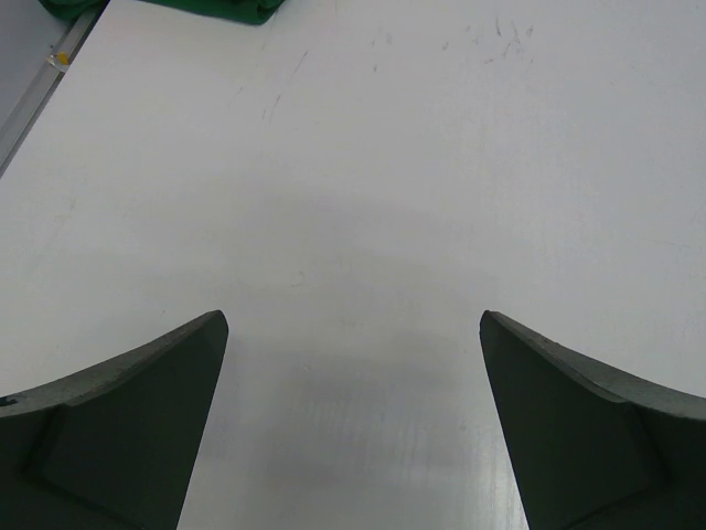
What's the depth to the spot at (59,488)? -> 68 millimeters.
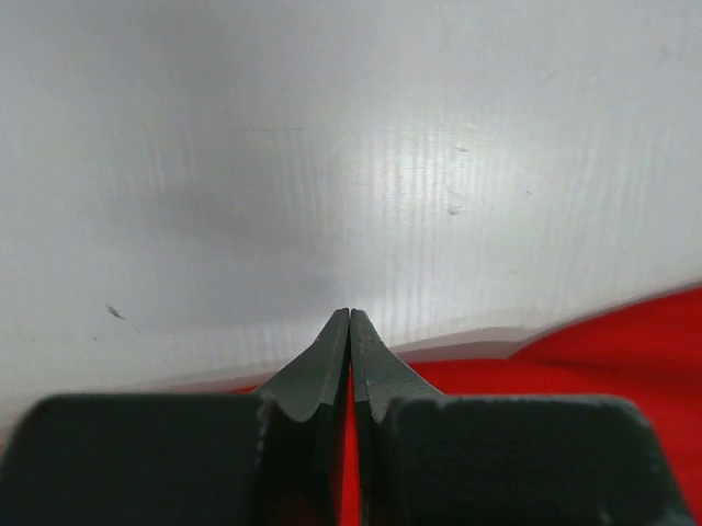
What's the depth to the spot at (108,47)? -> 136 millimeters.
